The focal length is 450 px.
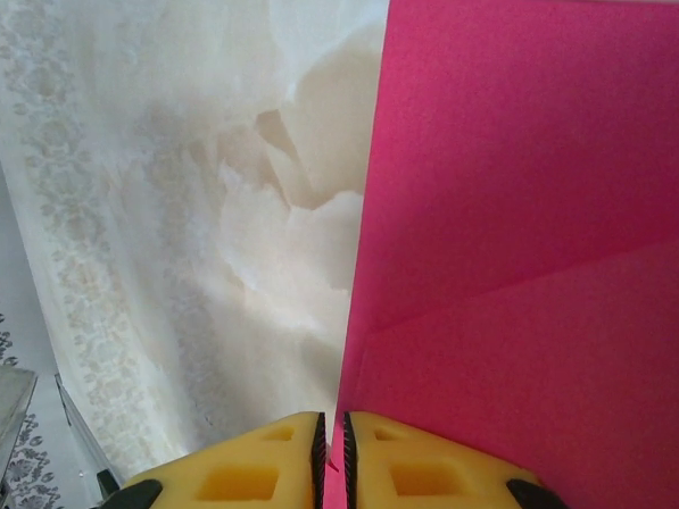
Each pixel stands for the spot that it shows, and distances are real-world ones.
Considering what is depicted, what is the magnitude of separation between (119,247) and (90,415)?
302mm

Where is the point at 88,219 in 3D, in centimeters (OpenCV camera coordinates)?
(-13.4, -1.8, 23.6)

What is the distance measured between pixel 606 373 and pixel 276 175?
70 millimetres

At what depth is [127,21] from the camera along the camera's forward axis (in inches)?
5.35

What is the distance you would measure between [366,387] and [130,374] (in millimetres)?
207

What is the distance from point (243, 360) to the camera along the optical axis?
13.2 cm

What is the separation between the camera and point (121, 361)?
0.849ft

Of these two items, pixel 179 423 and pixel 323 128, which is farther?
pixel 179 423

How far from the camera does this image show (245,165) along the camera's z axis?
0.11 meters

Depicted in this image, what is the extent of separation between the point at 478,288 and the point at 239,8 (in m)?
0.07

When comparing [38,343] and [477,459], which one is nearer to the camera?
[477,459]

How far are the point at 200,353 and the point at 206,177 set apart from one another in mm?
68

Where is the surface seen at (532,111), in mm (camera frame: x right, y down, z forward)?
(23, -17, 53)

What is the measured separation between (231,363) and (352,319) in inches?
2.59

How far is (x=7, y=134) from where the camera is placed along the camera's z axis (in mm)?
379

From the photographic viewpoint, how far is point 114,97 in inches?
6.32

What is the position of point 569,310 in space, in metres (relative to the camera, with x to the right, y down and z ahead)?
(0.028, 0.007, 0.055)

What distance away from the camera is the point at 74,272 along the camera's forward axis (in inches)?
11.79

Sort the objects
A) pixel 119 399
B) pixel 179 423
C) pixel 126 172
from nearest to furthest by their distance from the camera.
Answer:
pixel 126 172, pixel 179 423, pixel 119 399

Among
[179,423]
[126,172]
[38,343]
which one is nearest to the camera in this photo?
[126,172]

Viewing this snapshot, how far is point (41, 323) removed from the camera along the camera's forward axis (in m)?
0.55

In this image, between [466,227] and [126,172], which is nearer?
[466,227]

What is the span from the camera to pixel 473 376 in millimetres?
68
